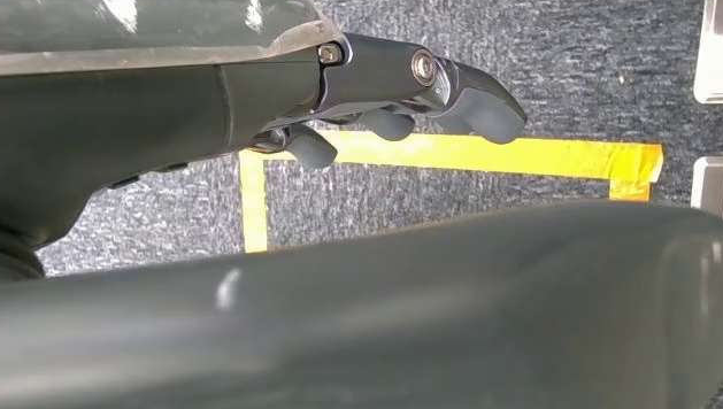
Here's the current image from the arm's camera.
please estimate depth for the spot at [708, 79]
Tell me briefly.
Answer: Roughly 49.3 centimetres.
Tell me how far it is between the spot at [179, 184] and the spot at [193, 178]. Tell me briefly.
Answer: Roughly 3.1 centimetres in a straight line.
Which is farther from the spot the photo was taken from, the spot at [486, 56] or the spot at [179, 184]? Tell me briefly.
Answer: The spot at [179, 184] is deeper.
